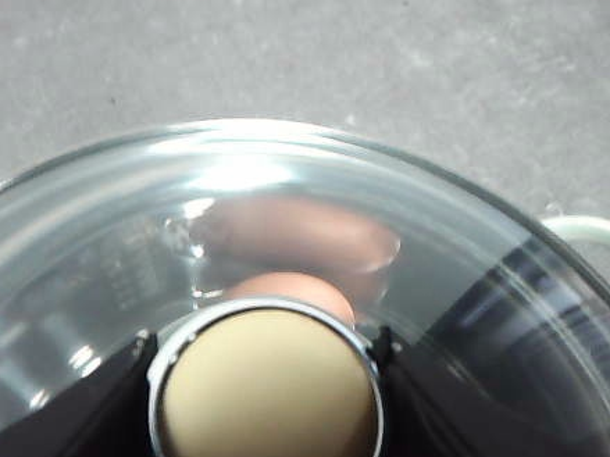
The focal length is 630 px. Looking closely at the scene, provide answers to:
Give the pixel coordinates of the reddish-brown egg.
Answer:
[298,289]

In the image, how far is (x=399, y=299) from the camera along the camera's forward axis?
18.8 centimetres

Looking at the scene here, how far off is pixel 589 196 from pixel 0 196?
0.333m

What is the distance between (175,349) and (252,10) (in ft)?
1.321

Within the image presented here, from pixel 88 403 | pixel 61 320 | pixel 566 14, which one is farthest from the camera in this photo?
pixel 566 14

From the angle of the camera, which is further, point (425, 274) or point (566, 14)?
point (566, 14)

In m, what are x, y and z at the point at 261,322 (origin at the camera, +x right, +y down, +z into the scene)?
(-0.007, 0.016, 0.108)

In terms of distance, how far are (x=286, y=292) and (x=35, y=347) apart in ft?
0.264

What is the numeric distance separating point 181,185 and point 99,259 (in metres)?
0.032

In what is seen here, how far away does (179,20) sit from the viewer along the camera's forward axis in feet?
1.495

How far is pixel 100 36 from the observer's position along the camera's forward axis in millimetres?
443

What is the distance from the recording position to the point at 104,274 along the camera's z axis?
7.17 inches

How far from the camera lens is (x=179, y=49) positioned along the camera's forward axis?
1.442 feet

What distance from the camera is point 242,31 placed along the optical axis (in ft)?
1.486

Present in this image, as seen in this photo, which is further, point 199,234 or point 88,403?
point 199,234

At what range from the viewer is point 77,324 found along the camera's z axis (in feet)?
0.588

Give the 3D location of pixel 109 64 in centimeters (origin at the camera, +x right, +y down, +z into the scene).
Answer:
(-13.5, -11.3, 42.8)

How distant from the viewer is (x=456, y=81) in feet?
1.434
